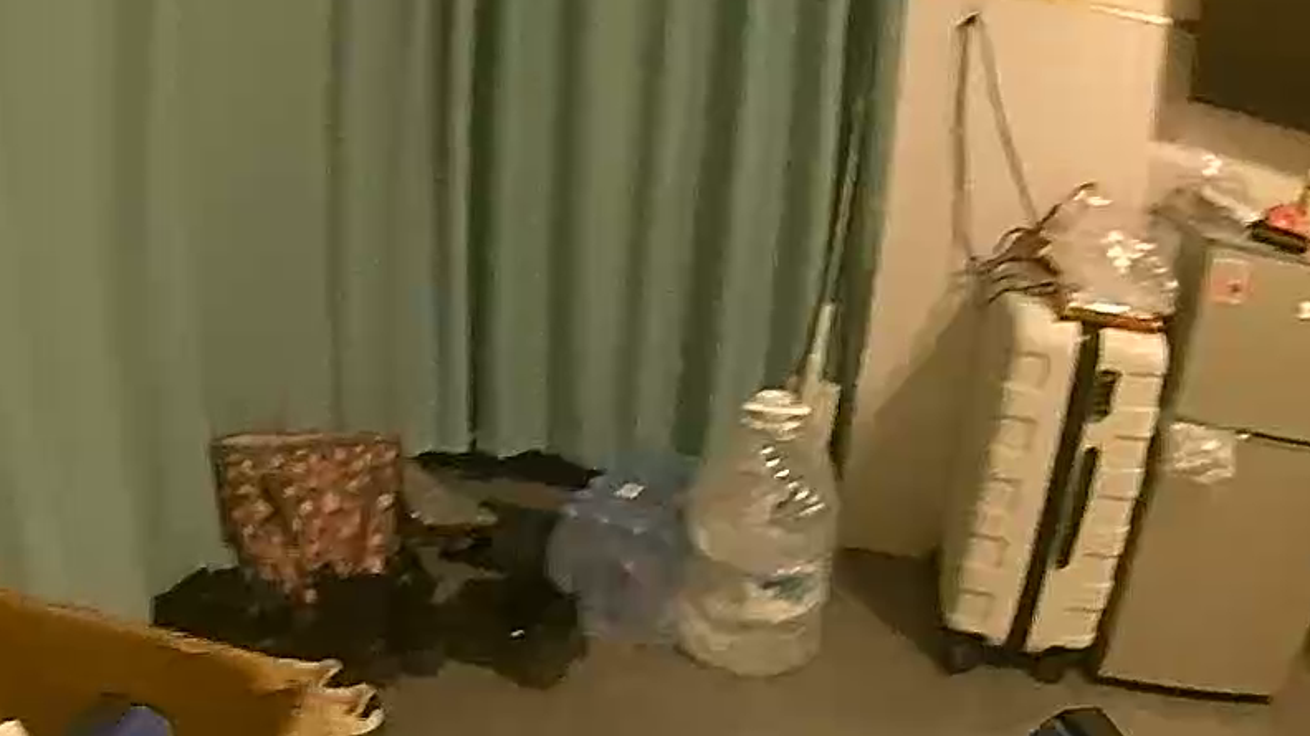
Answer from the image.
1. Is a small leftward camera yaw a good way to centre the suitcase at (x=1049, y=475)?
no
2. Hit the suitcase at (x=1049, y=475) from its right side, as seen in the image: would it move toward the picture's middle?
yes
